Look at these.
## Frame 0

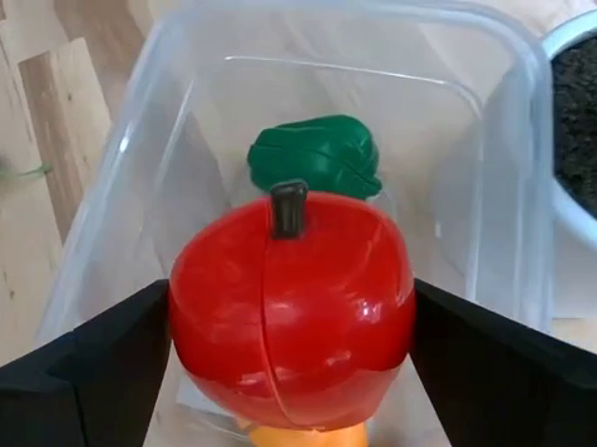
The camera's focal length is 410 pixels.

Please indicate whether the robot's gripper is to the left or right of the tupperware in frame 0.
right
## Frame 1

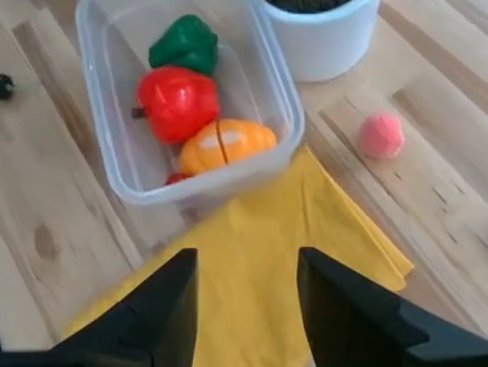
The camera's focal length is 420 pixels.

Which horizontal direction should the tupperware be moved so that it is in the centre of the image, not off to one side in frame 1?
right
